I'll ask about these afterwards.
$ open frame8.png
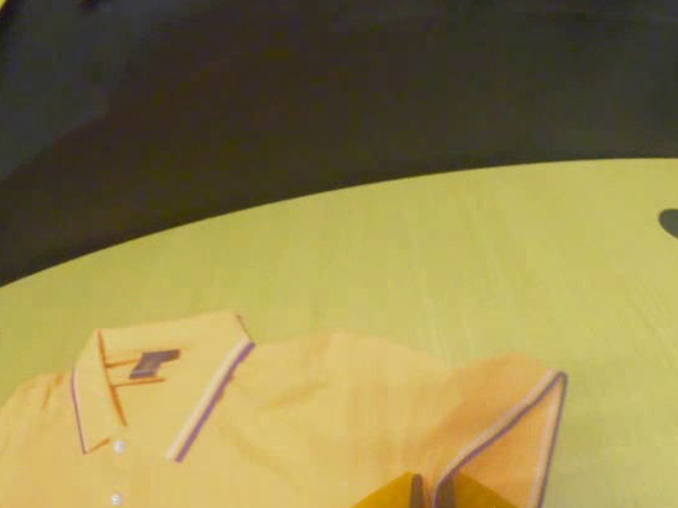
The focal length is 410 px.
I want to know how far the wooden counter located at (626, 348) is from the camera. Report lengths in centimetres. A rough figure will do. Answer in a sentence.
The depth of the wooden counter located at (626, 348) is 20cm.

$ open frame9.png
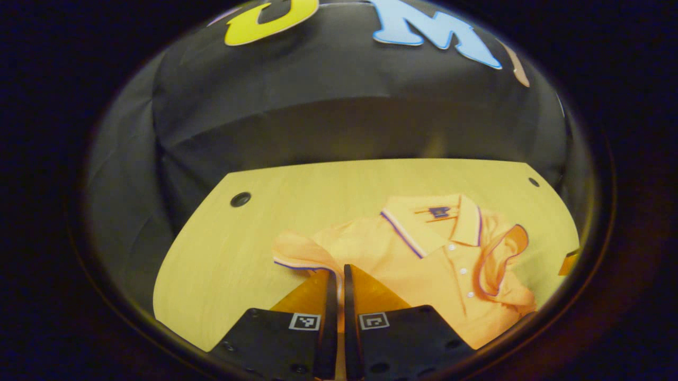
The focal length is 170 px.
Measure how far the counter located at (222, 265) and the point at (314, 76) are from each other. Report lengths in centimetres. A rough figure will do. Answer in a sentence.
The actual distance between the counter located at (222, 265) and the point at (314, 76) is close to 51cm.

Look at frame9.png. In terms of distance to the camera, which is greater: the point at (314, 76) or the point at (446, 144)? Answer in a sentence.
Ranking the point at (314, 76) and the point at (446, 144) by depth, the farther comes out as the point at (446, 144).

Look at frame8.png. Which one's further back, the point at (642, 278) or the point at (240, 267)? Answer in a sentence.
Checking the point at (642, 278) against the point at (240, 267), the farther from the camera turns out to be the point at (240, 267).

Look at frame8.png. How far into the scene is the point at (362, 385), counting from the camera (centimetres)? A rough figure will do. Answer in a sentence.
The camera's distance to the point at (362, 385) comes out to 23cm.

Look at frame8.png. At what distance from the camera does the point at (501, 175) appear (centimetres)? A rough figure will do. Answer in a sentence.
Seen from the camera, the point at (501, 175) lies at a depth of 41cm.

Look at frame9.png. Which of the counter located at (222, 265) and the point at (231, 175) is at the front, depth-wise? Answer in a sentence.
Comparing the counter located at (222, 265) and the point at (231, 175), the smaller distance from the camera belongs to the counter located at (222, 265).

